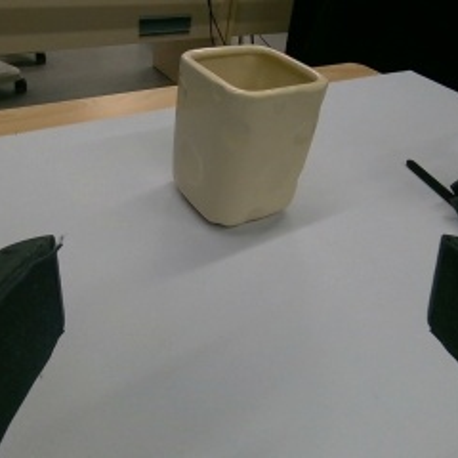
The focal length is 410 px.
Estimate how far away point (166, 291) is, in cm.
25.8
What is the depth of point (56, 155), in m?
0.360
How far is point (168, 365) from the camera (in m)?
0.220
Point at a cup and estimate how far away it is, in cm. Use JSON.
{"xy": [226, 166], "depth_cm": 26.9}
